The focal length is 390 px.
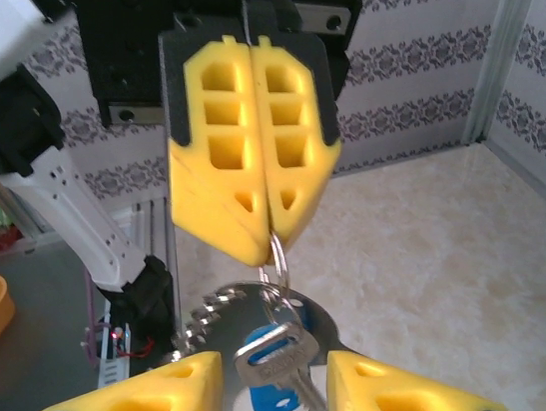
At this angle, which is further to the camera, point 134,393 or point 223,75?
point 223,75

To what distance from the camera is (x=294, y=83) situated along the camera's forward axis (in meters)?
0.124

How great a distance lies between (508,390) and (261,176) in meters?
0.561

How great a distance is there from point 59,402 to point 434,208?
0.714 metres

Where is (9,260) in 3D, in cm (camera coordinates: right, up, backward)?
(-53.2, -11.1, -78.0)

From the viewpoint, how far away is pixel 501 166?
826 mm

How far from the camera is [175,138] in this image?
0.106 metres

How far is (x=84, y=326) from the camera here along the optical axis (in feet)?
2.124

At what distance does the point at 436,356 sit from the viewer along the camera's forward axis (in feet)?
1.787

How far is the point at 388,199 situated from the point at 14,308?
0.720 m

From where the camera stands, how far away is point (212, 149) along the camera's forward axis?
11.1 centimetres

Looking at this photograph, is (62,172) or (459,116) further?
(459,116)

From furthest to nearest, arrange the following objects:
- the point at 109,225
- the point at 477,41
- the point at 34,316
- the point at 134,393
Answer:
the point at 477,41
the point at 34,316
the point at 109,225
the point at 134,393

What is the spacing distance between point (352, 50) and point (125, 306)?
0.600m

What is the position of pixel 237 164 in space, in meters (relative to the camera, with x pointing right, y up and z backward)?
(-0.011, 0.012, -0.117)

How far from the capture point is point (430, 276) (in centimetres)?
64.5

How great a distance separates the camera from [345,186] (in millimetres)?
833
